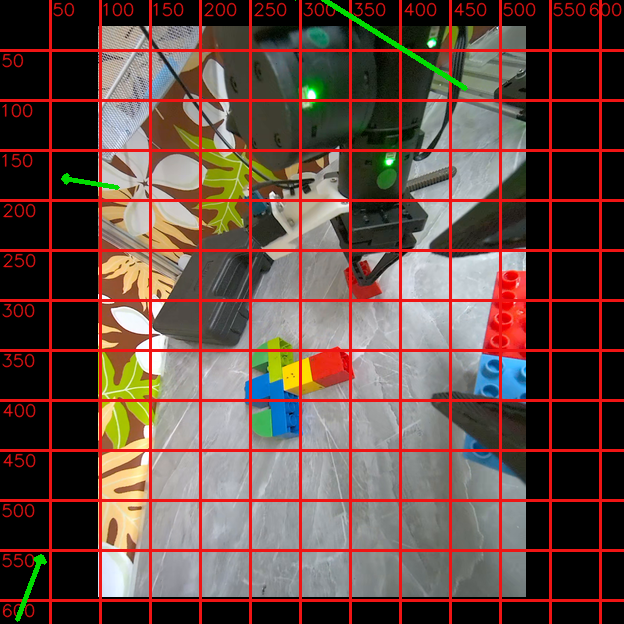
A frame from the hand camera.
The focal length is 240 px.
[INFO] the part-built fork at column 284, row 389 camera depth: 11.4 inches.
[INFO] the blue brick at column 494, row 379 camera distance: 5.6 inches.
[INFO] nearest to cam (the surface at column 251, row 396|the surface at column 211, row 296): The surface at column 251, row 396.
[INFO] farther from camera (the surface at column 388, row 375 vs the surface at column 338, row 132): The surface at column 388, row 375.
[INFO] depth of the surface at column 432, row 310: 11.1 inches.
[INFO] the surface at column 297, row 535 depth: 9.1 inches.
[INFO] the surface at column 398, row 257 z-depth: 10.2 inches.
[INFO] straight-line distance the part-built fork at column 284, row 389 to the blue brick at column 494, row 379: 8.1 inches.
